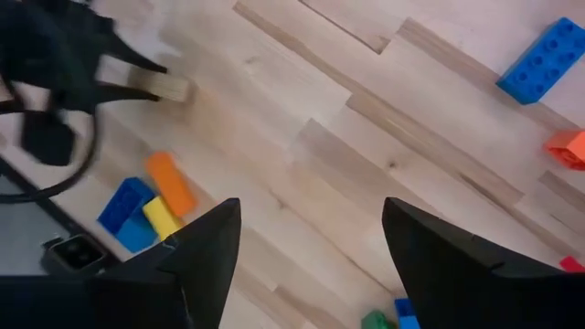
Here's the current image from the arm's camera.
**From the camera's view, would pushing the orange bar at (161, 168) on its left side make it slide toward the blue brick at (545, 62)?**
yes

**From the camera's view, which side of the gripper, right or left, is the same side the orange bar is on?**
left

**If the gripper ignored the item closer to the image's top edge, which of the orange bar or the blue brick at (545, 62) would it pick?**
the orange bar

